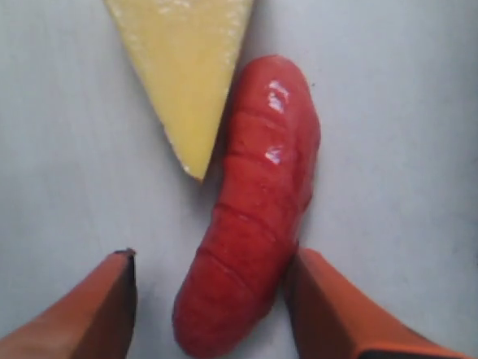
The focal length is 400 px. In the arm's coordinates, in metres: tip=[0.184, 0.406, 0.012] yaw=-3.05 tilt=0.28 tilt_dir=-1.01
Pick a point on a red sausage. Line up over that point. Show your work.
Red sausage: pixel (255, 212)
Going straight down, the gripper lands at: (214, 279)
Offset right in the picture ≈ 0.012 m
Offset up in the picture ≈ 0.022 m
Picture right, in the arm's axes = (cos(yaw), sin(yaw)) = (cos(-3.05), sin(-3.05)) = (-0.996, -0.091)
Picture up, in the arm's axes = (-sin(yaw), cos(yaw)) = (0.091, -0.996)
Move = offset right * picture right + offset up * picture up = 0.012 * (-0.996, -0.091) + 0.022 * (0.091, -0.996) = (-0.010, -0.023) m
New position = tip + move = (0.184, 0.406) + (-0.010, -0.023) = (0.174, 0.383) m
Length of the move = sqrt((-0.010)^2 + (-0.023)^2) = 0.025 m
Lined up already (within 0.02 m)? 0.025 >= 0.02, so no
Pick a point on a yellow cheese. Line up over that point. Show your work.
Yellow cheese: pixel (184, 59)
Going straight down, the gripper lands at: (214, 279)
Offset right in the picture ≈ -0.007 m
Offset up in the picture ≈ 0.061 m
Picture right, in the arm's axes = (cos(yaw), sin(yaw)) = (cos(-3.05), sin(-3.05)) = (-0.996, -0.091)
Picture up, in the arm's axes = (-sin(yaw), cos(yaw)) = (0.091, -0.996)
Move = offset right * picture right + offset up * picture up = -0.007 * (-0.996, -0.091) + 0.061 * (0.091, -0.996) = (0.013, -0.060) m
New position = tip + move = (0.184, 0.406) + (0.013, -0.060) = (0.197, 0.346) m
Length of the move = sqrt(0.013^2 + (-0.060)^2) = 0.061 m
Lined up already (within 0.02 m)? 0.061 >= 0.02, so no
